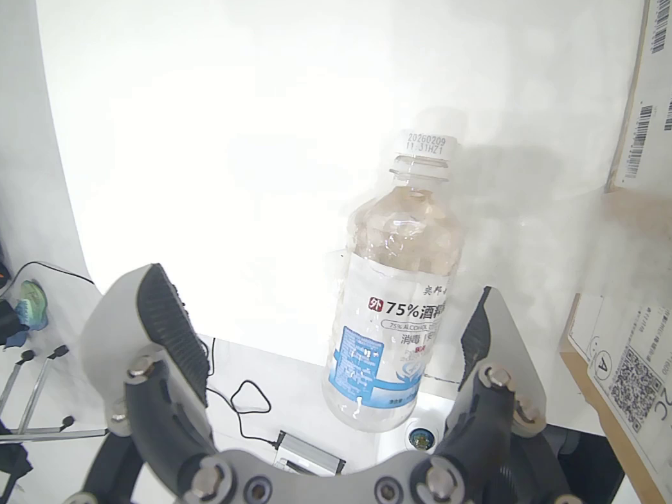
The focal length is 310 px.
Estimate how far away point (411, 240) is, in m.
0.15
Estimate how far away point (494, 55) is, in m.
0.16
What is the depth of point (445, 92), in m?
0.17
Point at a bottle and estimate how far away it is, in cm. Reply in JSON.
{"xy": [404, 237], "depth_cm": 15.4}
